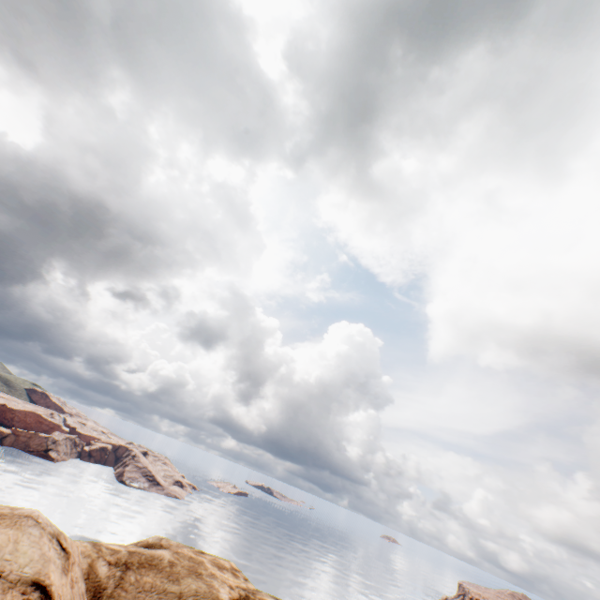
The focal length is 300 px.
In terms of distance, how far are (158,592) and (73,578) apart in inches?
81.7

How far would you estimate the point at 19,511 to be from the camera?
3.74 metres

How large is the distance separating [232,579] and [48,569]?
3.67 meters

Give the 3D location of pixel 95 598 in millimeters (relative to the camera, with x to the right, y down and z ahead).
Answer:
(-3099, 4518, 4539)

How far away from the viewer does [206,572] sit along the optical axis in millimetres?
5656

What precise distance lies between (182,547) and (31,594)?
4797 mm

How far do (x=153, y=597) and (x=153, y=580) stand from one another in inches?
13.4

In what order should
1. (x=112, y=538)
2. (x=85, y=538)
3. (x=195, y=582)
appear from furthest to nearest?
(x=112, y=538) > (x=85, y=538) > (x=195, y=582)

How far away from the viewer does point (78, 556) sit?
4.01m

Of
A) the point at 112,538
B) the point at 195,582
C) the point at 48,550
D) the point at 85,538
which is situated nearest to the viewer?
the point at 48,550

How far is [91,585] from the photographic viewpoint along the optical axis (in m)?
4.68

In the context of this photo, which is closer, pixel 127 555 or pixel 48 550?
pixel 48 550

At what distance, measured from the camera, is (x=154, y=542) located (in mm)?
6922

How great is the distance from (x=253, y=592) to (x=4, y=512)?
4.30m

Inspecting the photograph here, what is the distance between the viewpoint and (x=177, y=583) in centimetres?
521

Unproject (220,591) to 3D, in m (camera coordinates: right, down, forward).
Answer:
(-1.37, 5.05, 5.20)

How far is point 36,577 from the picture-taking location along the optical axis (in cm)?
308

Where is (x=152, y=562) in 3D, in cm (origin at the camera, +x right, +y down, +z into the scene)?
(-273, 486, 555)

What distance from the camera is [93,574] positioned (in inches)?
191

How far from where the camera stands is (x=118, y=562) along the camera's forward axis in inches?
207

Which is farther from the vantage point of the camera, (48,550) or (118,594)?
(118,594)

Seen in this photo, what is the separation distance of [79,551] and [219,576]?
9.13ft

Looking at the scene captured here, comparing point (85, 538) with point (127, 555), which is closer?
point (127, 555)
